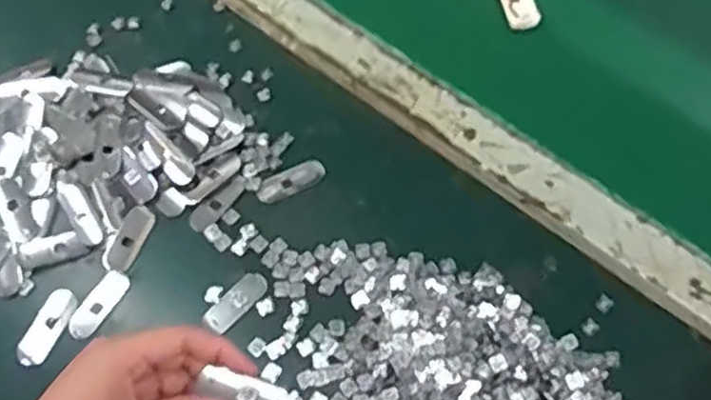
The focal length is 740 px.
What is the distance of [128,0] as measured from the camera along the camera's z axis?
599mm

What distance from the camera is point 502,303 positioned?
49.6 centimetres

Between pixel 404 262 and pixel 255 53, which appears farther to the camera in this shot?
pixel 255 53

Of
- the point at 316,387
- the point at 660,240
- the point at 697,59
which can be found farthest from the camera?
the point at 697,59

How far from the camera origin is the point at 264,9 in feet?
1.985

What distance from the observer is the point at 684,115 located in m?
0.714

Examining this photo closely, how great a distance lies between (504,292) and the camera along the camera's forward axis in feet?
1.639

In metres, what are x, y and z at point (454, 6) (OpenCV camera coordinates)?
(0.106, -0.208, 0.795)

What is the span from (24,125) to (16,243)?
0.089m

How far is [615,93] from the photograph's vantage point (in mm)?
753

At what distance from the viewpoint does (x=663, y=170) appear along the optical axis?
717mm

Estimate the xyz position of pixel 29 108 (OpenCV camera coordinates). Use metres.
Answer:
(-0.238, -0.067, 0.541)

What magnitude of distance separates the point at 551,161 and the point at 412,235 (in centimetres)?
12.3

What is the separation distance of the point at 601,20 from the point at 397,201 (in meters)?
0.366

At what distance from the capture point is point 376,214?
1.725 ft

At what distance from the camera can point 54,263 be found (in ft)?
1.645

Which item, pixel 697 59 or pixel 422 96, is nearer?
pixel 422 96

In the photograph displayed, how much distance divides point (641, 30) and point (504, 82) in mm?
144

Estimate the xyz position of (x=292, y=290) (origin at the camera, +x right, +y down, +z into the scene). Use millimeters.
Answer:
(-42, 61, 499)

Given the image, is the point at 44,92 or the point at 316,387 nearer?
the point at 316,387

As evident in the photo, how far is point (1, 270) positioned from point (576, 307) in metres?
0.387

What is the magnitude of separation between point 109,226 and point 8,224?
68 millimetres

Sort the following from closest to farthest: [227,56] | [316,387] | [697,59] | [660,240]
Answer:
[316,387] → [660,240] → [227,56] → [697,59]
